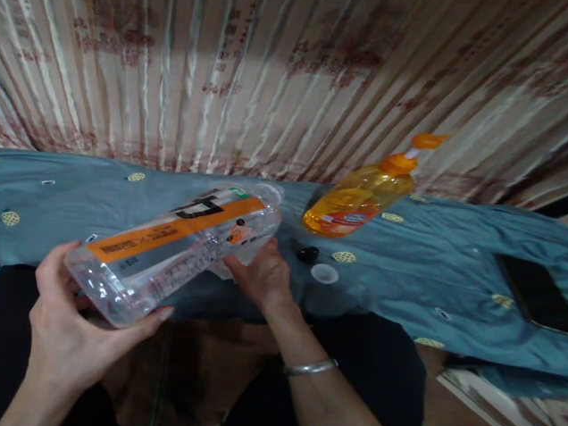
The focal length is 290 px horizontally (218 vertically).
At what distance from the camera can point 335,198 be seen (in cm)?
52.7

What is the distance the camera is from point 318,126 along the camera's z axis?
0.939 metres

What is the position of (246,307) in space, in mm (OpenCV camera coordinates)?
(-60, 189, 457)

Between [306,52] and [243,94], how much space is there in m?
0.193

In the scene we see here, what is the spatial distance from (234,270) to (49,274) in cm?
25.8

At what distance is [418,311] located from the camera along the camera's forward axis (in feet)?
1.819

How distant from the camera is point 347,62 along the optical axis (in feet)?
2.495

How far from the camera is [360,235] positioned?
2.072 ft

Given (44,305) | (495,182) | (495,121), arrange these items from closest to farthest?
(44,305)
(495,121)
(495,182)

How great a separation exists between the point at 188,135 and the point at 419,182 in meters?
0.887

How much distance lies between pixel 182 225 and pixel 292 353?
244 millimetres

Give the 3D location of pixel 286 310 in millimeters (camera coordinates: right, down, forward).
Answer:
(-2, 153, 376)

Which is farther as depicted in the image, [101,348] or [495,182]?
[495,182]

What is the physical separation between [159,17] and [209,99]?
281mm

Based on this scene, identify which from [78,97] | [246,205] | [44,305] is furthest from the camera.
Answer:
[78,97]

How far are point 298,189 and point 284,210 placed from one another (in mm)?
84

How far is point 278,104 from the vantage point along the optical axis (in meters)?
0.853

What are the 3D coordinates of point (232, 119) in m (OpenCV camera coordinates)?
(-0.154, -0.388, 0.870)

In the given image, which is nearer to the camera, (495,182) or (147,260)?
(147,260)

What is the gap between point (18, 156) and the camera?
448 millimetres

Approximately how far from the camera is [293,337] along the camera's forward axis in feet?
1.162

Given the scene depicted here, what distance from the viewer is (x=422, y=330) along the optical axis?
1.765 feet

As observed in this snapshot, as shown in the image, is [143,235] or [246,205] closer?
[143,235]
